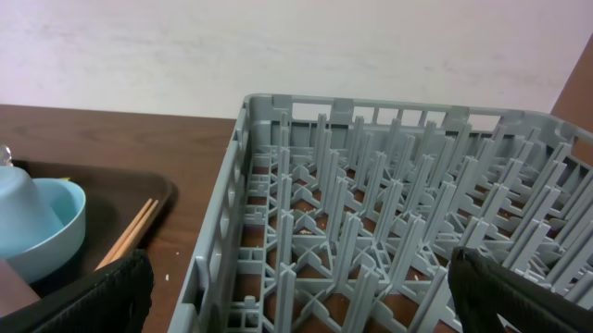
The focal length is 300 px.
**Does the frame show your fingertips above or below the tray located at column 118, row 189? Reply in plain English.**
In the frame, the fingertips are below the tray located at column 118, row 189.

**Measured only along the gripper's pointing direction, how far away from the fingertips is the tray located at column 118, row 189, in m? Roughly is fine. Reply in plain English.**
To be level with the tray located at column 118, row 189, the gripper must still advance 0.26 metres.

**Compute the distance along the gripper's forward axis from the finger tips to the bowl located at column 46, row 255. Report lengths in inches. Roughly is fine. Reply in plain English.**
The gripper's remaining advance to be level with the bowl located at column 46, row 255 is 5 inches.

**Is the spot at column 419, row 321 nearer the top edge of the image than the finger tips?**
No.

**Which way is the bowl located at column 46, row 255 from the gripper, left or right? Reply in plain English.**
The lateral correction needed for the bowl located at column 46, row 255 is to the left.

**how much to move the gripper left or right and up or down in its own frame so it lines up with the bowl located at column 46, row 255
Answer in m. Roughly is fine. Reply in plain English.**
To center the bowl located at column 46, row 255 on the tool axis, the gripper moves 0.21 metres to the left and 0.11 metres down.

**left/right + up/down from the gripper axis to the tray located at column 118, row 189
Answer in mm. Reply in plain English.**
The in-plane displacement from the gripper axis to the tray located at column 118, row 189 amounts to 228 millimetres to the left and 116 millimetres down.

